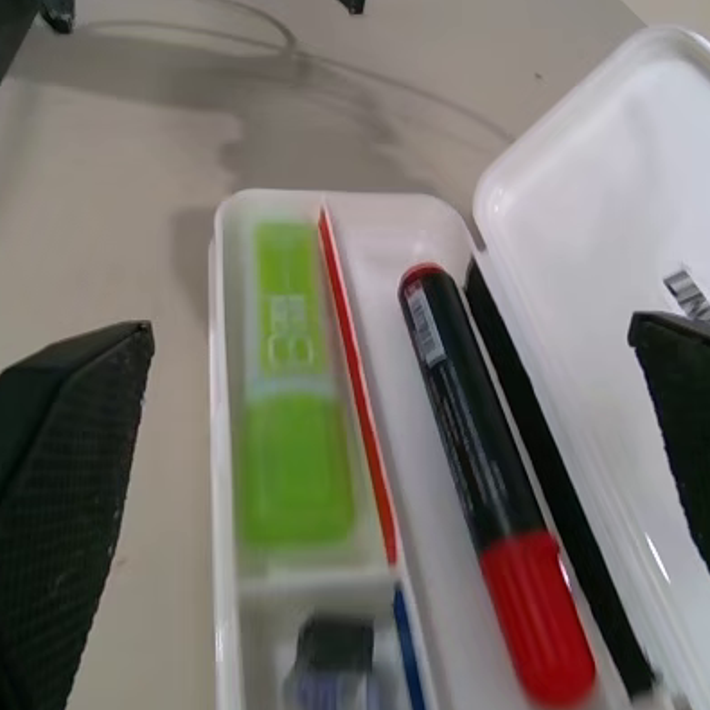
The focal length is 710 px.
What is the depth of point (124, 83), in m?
0.322
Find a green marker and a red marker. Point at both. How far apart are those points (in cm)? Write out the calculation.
Green marker: at (297, 504), depth ≈ 17.4 cm
Red marker: at (549, 647), depth ≈ 15.4 cm
Offset across the image ≈ 6.2 cm
Depth offset = 17.4 - 15.4 = 2.0 cm
Straight-line distance = √(offset across the image² + depth offset²) = √(6.2² + 2.0²) = 6.5 cm
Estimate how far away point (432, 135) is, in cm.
32.6
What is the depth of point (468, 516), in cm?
18.1
